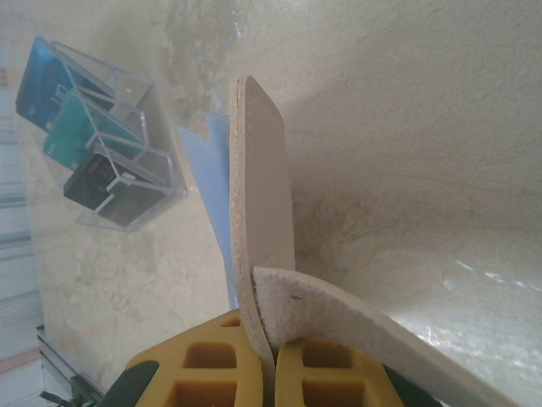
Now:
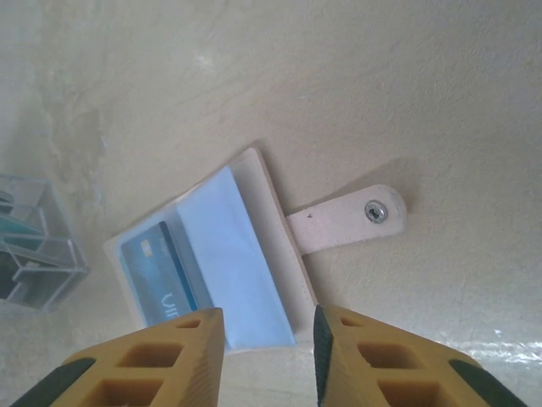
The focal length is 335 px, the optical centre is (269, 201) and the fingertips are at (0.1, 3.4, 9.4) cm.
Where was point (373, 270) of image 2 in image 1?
out of view
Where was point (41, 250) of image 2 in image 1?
[137, 160]
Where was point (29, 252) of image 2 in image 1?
[125, 160]
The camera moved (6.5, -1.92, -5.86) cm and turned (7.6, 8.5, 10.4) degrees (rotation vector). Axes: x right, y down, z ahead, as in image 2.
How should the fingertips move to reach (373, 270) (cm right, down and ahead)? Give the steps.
Match in image 1: out of view, so can't triangulate
Estimated depth: about 15.4 cm
Right of the camera = (x - centre x) * depth / focal length = (373 - 269) * 15.4 / 335 = 4.8 cm
Down from the camera = (y - centre y) * depth / focal length = (270 - 201) * 15.4 / 335 = 3.2 cm
From the fingertips = (right, down, depth) - fingertips = (4.8, 3.2, 15.4) - (0.1, 3.4, 9.4) = (4.7, -0.2, 6.0) cm
Between the fingers? no
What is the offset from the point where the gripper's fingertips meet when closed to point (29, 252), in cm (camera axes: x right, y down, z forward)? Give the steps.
Match in image 1: (125, 160)
Lens distortion: small, but the parallax is too slight for a reliable depth
Estimated depth: about 26.9 cm
Right of the camera: about -19.5 cm
Down from the camera: about 4.1 cm
From the fingertips = (right, down, depth) - fingertips = (-19.5, 4.1, 26.9) - (0.1, 3.4, 9.4) = (-19.6, 0.7, 17.5) cm
Between the fingers? no
